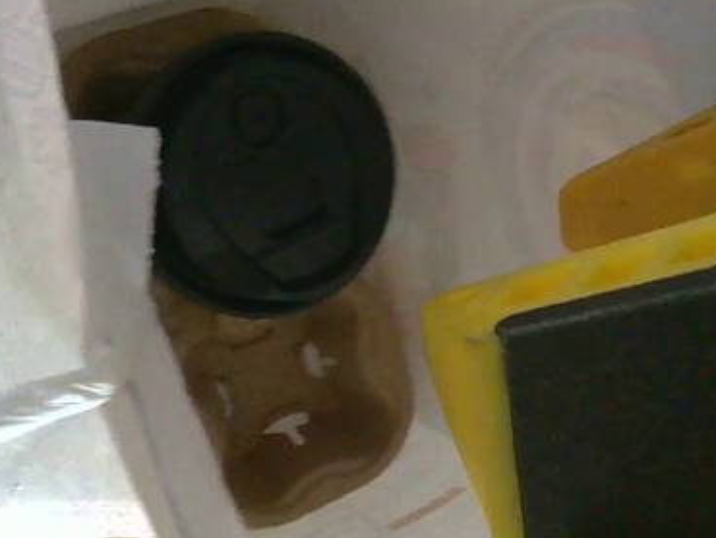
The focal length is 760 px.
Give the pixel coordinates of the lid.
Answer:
[271,169]

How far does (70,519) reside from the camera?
33.6 centimetres

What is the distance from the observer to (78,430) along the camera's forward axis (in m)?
0.336

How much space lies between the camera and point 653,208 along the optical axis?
149 mm

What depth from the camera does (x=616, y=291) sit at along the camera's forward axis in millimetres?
78

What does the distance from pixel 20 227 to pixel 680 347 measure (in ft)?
1.011

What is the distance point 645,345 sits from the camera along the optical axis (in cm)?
7.3

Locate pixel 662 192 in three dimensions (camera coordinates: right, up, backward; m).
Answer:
(0.059, 0.015, -0.147)

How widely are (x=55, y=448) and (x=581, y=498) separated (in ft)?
0.985

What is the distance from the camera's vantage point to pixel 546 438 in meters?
0.084

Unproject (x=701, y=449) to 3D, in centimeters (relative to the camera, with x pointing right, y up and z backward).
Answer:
(3.3, -1.8, -7.3)

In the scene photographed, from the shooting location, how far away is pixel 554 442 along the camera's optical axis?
84mm

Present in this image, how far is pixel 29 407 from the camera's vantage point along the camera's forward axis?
32.8 cm
